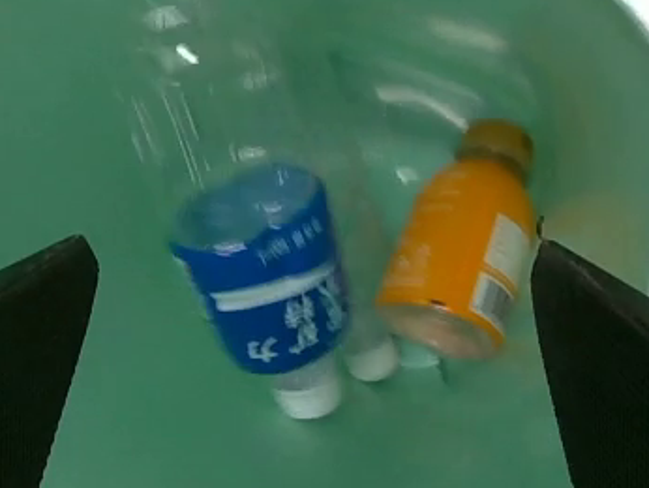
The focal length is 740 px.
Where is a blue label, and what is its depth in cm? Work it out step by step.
Location: (272, 289)
Edge pixels: (210, 317), (337, 257)
Apparent size = √((337 - 210)² + (317 - 257)²) = 140 px
Real size ≈ 5.9 cm
Depth = focal length · real size / apparent size = 740 · 5.9 / 140 = 31.2 cm
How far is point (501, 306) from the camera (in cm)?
34.3
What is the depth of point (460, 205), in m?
0.36
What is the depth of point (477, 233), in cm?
34.9
